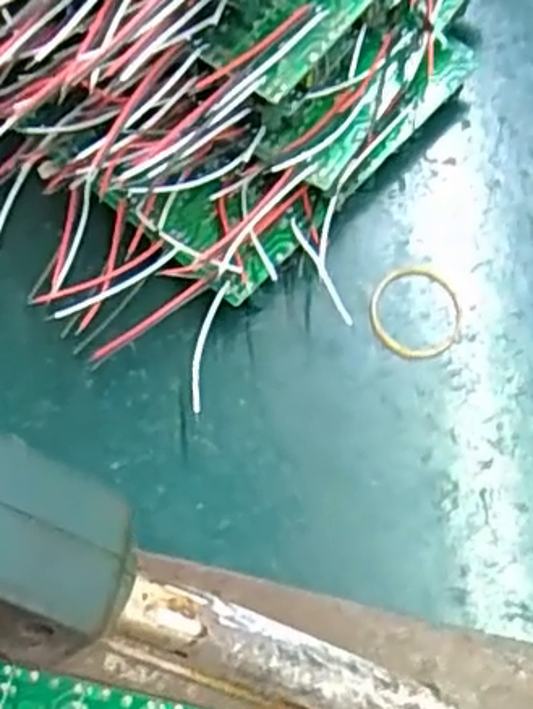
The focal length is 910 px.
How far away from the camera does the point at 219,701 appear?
227 mm

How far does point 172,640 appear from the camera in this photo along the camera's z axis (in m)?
0.159

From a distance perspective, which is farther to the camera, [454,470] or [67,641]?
[454,470]

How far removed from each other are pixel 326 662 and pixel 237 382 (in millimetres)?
115

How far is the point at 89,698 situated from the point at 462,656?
3.73 inches

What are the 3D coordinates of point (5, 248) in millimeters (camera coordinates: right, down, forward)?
(-80, -33, 286)

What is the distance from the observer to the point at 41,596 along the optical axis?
13.7 cm

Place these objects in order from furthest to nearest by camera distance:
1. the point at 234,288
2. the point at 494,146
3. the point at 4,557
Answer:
the point at 494,146 → the point at 234,288 → the point at 4,557

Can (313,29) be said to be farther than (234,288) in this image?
No

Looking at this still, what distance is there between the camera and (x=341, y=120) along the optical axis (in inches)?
10.42

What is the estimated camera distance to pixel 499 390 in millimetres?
268

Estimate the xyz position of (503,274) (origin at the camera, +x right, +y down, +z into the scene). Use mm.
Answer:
(74, -25, 281)

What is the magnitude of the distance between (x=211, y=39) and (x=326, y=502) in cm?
12.9

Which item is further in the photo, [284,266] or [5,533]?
[284,266]

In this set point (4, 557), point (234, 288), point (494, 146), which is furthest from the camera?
point (494, 146)

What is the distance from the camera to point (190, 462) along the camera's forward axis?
0.264m

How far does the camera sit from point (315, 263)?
0.266m

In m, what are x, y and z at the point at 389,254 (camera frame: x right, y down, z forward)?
(0.039, -0.031, 0.285)

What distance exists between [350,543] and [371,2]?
0.149 meters

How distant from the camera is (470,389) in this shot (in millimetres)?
269

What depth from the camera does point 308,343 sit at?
0.910ft

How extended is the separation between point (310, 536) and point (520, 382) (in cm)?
7.9

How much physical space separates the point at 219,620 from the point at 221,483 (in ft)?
0.326
